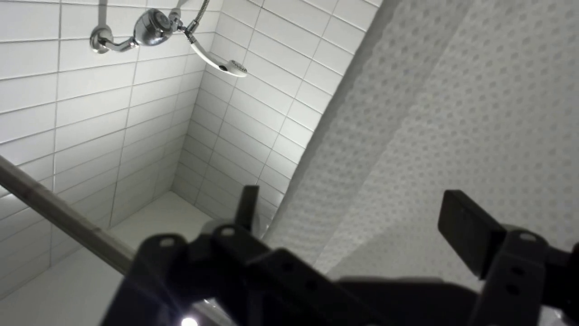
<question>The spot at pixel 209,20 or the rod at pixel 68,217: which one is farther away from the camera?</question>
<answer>the spot at pixel 209,20</answer>
